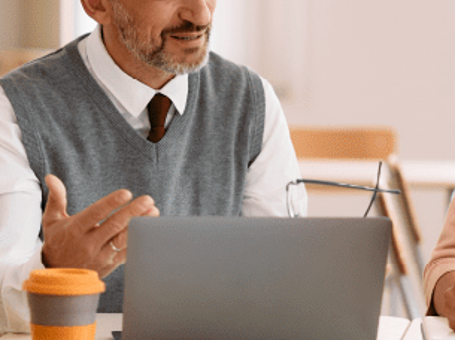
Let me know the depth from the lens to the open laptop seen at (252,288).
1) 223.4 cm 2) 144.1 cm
1
